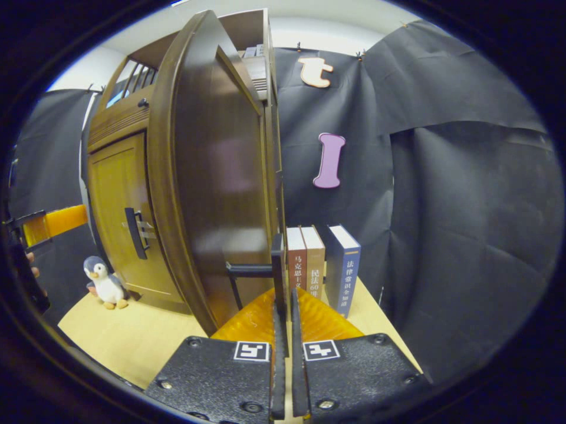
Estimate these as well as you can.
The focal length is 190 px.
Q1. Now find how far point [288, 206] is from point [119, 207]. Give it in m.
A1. 0.818 meters

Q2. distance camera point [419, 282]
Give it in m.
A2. 0.621 meters

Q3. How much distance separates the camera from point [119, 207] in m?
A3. 0.354 meters

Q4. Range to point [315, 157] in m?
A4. 0.952 meters

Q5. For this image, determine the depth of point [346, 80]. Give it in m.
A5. 0.818 meters

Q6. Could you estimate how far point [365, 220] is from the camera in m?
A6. 1.025 meters

